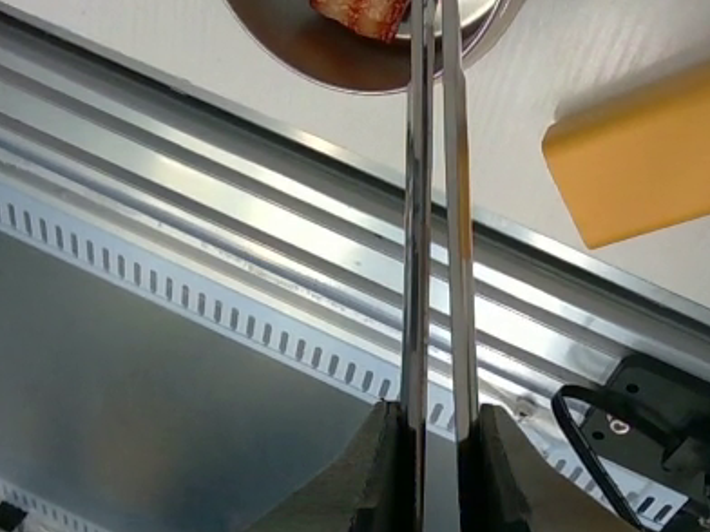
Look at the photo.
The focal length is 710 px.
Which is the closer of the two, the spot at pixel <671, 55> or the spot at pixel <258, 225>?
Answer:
the spot at pixel <671, 55>
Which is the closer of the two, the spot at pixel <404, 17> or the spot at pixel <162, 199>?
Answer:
the spot at pixel <404, 17>
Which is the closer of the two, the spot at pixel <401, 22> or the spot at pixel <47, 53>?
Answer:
the spot at pixel <401, 22>
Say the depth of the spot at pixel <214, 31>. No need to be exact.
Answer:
34cm
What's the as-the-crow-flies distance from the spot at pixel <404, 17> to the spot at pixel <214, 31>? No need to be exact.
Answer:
10cm
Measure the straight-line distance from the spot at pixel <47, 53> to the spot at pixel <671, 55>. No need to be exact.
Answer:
30cm
